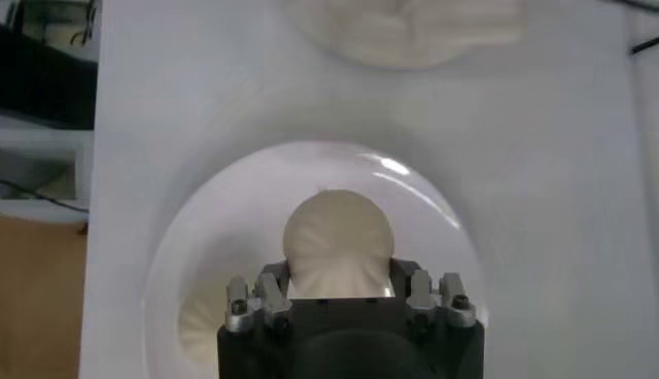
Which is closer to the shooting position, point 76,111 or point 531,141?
point 531,141

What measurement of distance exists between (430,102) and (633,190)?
0.255 metres

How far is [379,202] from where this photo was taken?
34.2 centimetres

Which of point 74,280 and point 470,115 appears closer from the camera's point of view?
point 470,115

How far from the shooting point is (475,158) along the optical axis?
0.370 m

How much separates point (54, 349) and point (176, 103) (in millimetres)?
1098

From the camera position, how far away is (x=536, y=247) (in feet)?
1.199

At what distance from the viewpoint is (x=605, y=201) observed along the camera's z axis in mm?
381

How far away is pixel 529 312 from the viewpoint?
35.6 centimetres

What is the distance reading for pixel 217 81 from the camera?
35.0cm

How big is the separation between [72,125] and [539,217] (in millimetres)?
960

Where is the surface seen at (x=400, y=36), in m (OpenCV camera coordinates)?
(0.073, -0.171, 0.372)

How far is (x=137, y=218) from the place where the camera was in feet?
1.062

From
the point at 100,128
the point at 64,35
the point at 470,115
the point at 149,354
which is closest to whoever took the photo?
the point at 149,354

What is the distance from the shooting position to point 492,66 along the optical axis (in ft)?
1.270

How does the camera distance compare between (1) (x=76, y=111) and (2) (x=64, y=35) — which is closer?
(1) (x=76, y=111)

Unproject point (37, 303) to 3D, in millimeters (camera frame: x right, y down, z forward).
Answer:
(-888, 330, 1017)

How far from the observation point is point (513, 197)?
0.369 meters

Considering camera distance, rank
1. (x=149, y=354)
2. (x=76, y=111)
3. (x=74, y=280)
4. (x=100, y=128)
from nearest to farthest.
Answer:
1. (x=149, y=354)
2. (x=100, y=128)
3. (x=76, y=111)
4. (x=74, y=280)

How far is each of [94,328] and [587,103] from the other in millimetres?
566

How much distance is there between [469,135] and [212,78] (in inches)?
10.99

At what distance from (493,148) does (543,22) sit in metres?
0.172

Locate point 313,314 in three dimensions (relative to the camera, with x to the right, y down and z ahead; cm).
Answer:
(-0.9, 5.6, 15.9)
